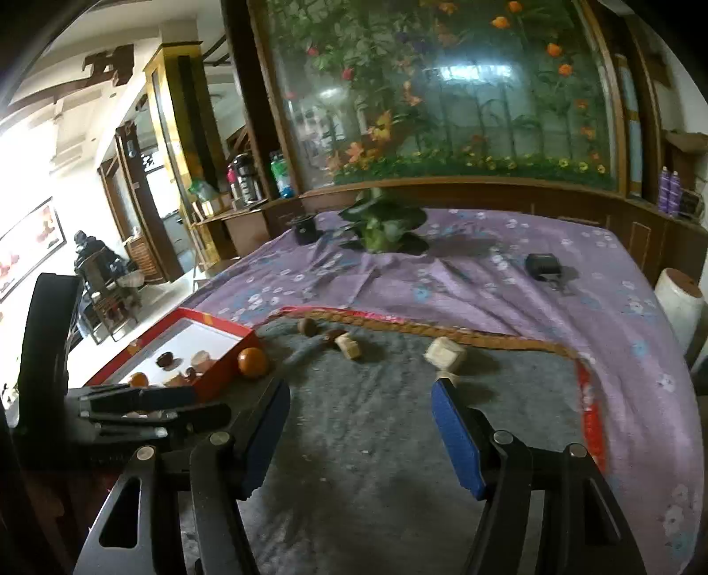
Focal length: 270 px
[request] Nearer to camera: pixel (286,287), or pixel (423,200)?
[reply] Pixel (286,287)
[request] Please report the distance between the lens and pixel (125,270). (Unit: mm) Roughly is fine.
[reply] 2511 millimeters
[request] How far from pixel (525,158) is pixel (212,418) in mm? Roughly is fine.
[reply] 1433 millimeters
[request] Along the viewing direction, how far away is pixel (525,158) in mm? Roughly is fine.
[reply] 945 millimeters
